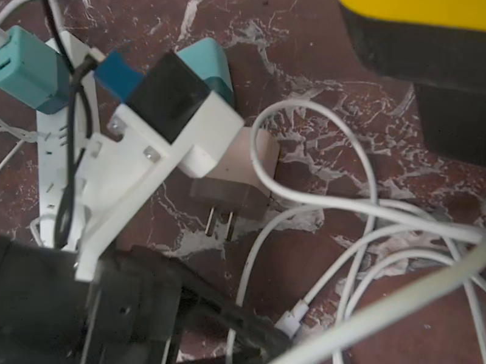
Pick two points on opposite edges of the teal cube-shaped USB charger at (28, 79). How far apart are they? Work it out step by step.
Real size ≈ 4.2 cm
Edges: (17, 98), (48, 47)
Size in pixels = √((48 - 17)² + (98 - 47)²) = 60 px
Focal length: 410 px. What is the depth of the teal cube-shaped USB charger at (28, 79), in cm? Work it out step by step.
Depth = focal length · real size / size in pixels = 410 · 4.2 / 60 = 28.7 cm
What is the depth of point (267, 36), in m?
0.277
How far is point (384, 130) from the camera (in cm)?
22.4
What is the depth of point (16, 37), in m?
0.280
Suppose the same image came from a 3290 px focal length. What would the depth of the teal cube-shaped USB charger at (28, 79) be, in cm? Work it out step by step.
Depth = focal length · real size / size in pixels = 3290 · 4.2 / 60 = 230.3 cm
